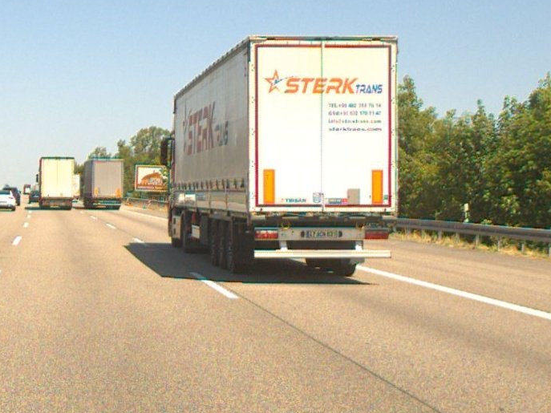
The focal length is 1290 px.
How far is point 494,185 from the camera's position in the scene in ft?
156

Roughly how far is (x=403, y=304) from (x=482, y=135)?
1259 inches

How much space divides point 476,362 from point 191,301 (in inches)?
250

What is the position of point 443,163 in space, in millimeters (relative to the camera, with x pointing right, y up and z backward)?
(6773, 1666, -54042)

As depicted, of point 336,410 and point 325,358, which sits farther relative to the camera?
point 325,358

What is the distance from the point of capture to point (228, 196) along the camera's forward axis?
82.9 ft

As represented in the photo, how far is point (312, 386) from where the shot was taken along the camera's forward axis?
10457 millimetres

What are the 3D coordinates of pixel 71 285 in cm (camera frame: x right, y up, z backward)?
(-331, -123, -2095)

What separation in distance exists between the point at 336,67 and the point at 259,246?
3.77 metres

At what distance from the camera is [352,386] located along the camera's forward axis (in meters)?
10.5

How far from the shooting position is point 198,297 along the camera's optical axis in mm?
18816

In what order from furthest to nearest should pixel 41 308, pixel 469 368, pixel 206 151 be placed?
pixel 206 151 > pixel 41 308 > pixel 469 368

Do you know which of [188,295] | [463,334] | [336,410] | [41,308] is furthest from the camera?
[188,295]

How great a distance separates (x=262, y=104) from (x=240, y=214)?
331cm

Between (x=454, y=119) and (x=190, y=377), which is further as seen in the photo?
(x=454, y=119)

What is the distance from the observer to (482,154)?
1958 inches

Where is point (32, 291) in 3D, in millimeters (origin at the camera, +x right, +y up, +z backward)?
(-3600, -1216, -19034)

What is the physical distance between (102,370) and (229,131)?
14316mm

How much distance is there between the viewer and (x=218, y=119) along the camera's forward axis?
26593mm

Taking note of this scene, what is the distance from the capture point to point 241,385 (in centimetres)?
1037

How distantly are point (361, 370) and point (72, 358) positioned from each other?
2586 millimetres

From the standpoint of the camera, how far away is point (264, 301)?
18.2m

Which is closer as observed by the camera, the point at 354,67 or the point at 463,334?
the point at 463,334
